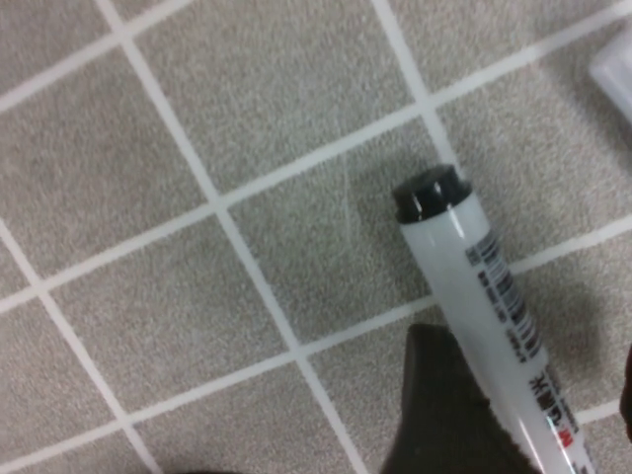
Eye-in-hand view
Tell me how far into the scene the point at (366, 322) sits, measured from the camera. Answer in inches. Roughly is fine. Close to 5 in.
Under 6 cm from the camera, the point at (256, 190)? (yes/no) No
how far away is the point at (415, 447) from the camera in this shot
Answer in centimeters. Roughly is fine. Around 7 cm.
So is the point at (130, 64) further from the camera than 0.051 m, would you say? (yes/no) Yes
